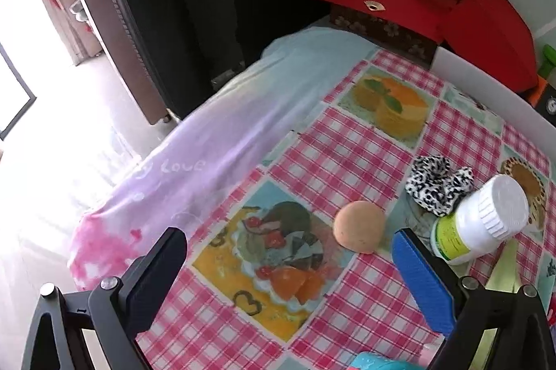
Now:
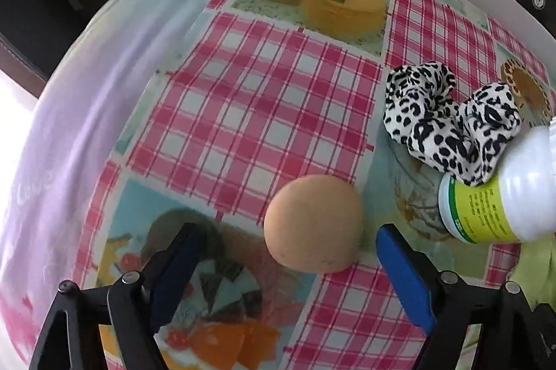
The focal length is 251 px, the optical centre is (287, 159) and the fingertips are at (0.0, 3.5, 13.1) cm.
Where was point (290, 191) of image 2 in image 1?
[352, 205]
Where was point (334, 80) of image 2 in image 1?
[385, 159]
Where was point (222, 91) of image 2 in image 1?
[327, 151]
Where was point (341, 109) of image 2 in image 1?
[385, 175]
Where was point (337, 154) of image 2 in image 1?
[378, 196]
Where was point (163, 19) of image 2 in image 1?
[294, 99]
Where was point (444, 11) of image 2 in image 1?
[467, 122]
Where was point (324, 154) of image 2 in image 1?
[371, 194]
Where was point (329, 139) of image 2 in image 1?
[376, 188]
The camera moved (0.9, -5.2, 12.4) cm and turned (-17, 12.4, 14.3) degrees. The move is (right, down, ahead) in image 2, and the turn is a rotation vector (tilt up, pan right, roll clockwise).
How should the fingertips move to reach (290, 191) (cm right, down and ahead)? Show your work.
Same point in image 1: (352, 205)
Lens distortion: small
Without the rotation = (352, 205) rotated by (17, -12.4, -14.3) degrees = (296, 120)
Disparity in y = 120 − 191 = -71 px
Pixels from centre = 120 − 159 = -39 px
Depth = (focal length × move down − pixels from centre × move ahead) ÷ disparity = (251 × (-5.2) − (-39) × 12.4) ÷ (-71) = (-1305.2 − (-483.6)) ÷ (-71) = -821.6 ÷ (-71) = 11.6 cm
Right of the camera = (x − centre x) × depth ÷ focal length = (290 − 287) × 11.6 ÷ 251 = 0.1 cm
Down from the camera = (y − centre y) × depth ÷ focal length = (191 − 159) × 11.6 ÷ 251 = 1.5 cm
Offset = (right, down, depth) − fingertips = (0.1, 1.5, 11.6) − (0.0, 3.5, 13.1) = (0.1, -2.0, -1.5) cm
If I closed now, would that point be between the fingertips? no
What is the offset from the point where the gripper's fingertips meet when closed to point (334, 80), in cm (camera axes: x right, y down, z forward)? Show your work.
Same point in image 1: (385, 159)
Lens distortion: too large to triangulate
Estimated depth ≈ 14.8 cm
Right of the camera ≈ 2.9 cm
Down from the camera ≈ -4.9 cm
Offset = (right, down, depth) − fingertips = (2.9, -4.9, 14.8) − (0.0, 3.5, 13.1) = (2.9, -8.4, 1.7) cm
If I closed now, would that point be between the fingertips? no
